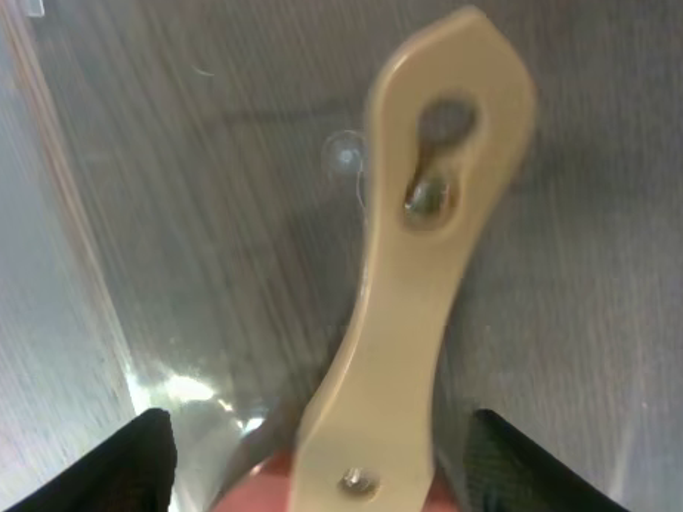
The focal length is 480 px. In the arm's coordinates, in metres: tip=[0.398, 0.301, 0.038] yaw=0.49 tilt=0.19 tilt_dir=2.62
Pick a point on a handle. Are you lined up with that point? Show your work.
Handle: at (365, 423)
Where the gripper would land: (326, 375)
Offset right in the image ~ 0.010 m
Offset up in the image ~ -0.012 m
Image right, in the arm's axes = (cos(yaw), sin(yaw)) = (cos(0.49), sin(0.49)) = (0.882, 0.471)
Image up, in the arm's axes = (-sin(yaw), cos(yaw)) = (-0.471, 0.882)
Move = offset right * image right + offset up * image up = 0.010 * (0.882, 0.471) + (-0.012) * (-0.471, 0.882) = (0.014, -0.006) m
New position = tip + move = (0.398, 0.301) + (0.014, -0.006) = (0.412, 0.295) m
Distance to move = sqrt(0.014**2 + (-0.006)**2) = 0.015 m
Lined up (within 0.02 m)? 0.015 < 0.02, so yes
